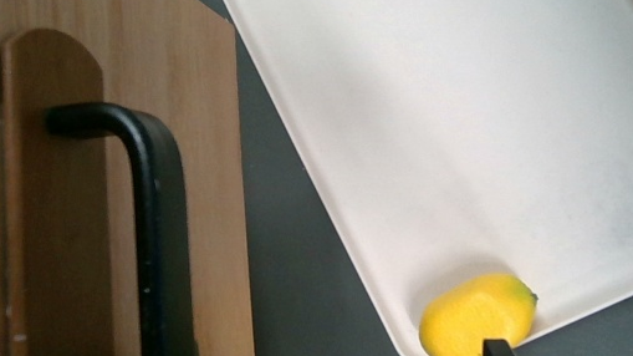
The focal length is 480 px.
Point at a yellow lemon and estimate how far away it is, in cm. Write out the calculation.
Pixel: (491, 306)
Edge pixels: (423, 346), (532, 293)
Size in the image = sqrt((532 - 423)^2 + (346 - 293)^2) = 121 px
Actual size ≈ 8.2 cm
Depth = focal length * actual size / size in the image = 480 * 8.2 / 121 = 32.5 cm
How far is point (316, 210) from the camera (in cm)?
38.9
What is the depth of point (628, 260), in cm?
33.1
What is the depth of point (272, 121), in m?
0.400
